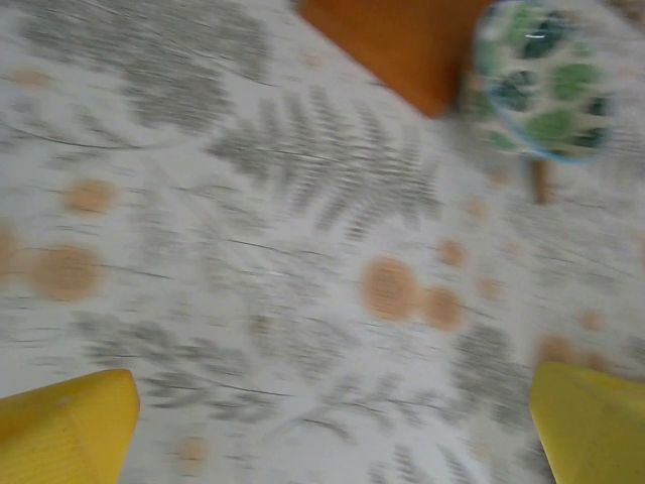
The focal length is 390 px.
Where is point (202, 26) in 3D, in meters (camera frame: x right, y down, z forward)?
(-0.076, -0.133, 0.240)

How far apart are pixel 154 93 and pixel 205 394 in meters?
0.167

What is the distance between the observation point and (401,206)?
266 millimetres

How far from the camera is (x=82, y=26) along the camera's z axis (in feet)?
0.701

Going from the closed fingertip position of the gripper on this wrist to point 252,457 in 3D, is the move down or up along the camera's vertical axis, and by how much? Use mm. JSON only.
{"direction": "down", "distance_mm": 75}

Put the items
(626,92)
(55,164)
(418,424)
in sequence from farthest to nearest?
(626,92) → (418,424) → (55,164)

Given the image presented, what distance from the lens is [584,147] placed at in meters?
0.276

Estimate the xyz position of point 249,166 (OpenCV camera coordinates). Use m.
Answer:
(-0.045, -0.045, 0.232)

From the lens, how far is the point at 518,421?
0.866 ft

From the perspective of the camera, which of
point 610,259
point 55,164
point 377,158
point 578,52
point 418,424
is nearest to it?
point 55,164

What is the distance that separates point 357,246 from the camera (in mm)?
247

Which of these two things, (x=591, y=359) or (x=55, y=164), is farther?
(x=591, y=359)

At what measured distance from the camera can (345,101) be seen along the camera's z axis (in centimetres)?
26.7

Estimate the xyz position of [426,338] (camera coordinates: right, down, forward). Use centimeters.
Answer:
(6.5, 6.1, 25.1)

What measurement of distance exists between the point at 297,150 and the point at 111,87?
10.9cm

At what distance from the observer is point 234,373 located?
0.671ft

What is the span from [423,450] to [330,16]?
280 mm

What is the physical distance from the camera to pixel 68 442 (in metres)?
0.072

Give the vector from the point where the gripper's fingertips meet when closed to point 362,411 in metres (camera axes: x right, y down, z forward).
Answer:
(0.019, 0.063, 0.132)

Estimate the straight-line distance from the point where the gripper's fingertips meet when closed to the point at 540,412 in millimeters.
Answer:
48

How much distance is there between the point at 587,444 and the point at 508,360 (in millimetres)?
216

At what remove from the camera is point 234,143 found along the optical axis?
0.760ft

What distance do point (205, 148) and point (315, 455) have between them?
0.593 feet

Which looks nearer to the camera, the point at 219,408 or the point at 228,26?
the point at 219,408

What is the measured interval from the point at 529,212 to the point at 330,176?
0.171m

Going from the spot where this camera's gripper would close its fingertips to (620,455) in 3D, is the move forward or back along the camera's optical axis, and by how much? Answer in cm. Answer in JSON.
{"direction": "back", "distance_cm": 2.7}

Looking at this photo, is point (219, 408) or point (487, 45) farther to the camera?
point (487, 45)
